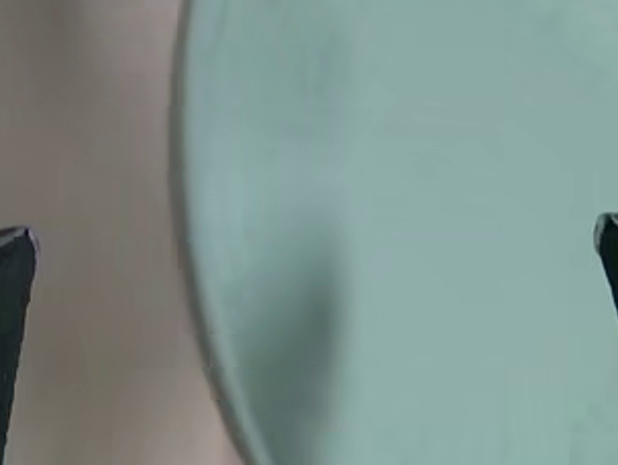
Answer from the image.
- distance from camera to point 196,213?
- ~12 centimeters
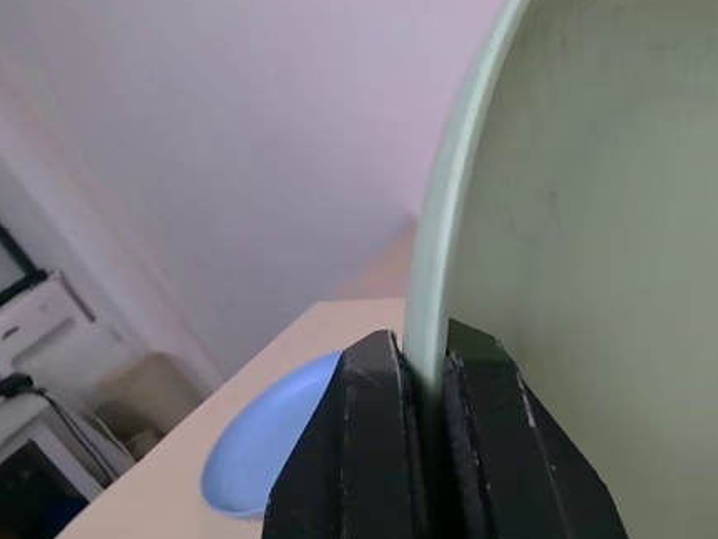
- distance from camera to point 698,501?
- ~14 centimeters
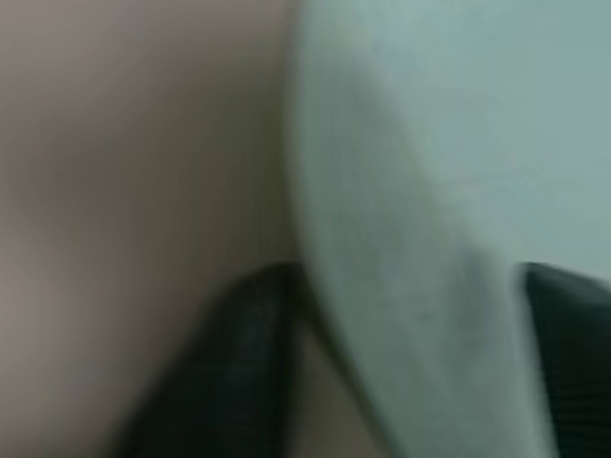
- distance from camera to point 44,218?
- ~10 centimeters
